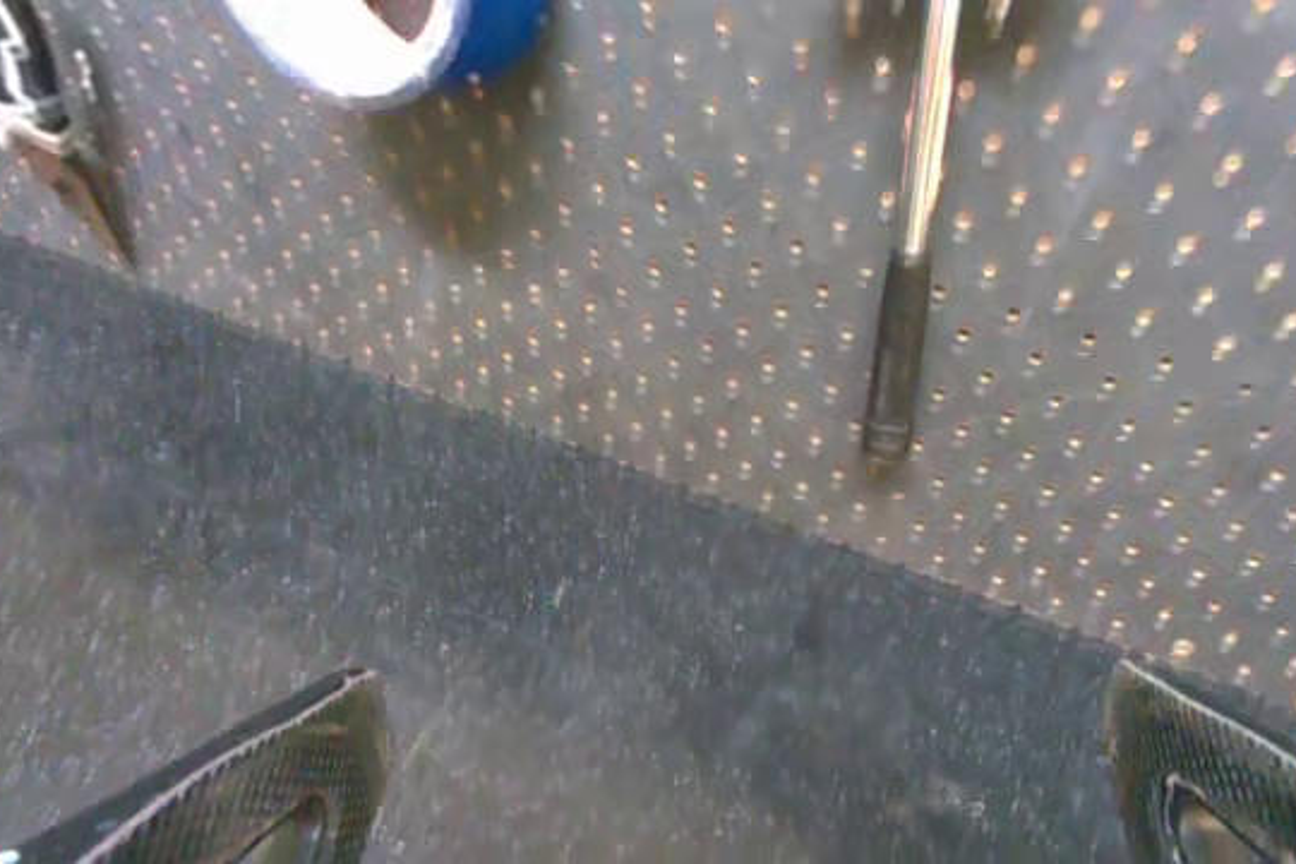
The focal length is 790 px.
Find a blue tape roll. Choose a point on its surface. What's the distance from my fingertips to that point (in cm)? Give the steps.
Where the fingertips would meet: pixel (749, 681), depth: about 9.9 cm
Blue tape roll: pixel (332, 46), depth: about 25.0 cm
Forward = object depth - fingertip depth = 25.0 - 9.9 = 15.1 cm
Right of the fingertips: about -13.3 cm
Down from the fingertips: about -15.7 cm
Straight-line distance = sqrt(forward^2 + right^2 + down^2) = sqrt(15.1^2 + (-13.3)^2 + (-15.7)^2) = 25.5 cm
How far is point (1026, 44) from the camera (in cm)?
21.7
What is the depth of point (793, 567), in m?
0.340
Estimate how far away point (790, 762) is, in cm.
27.9
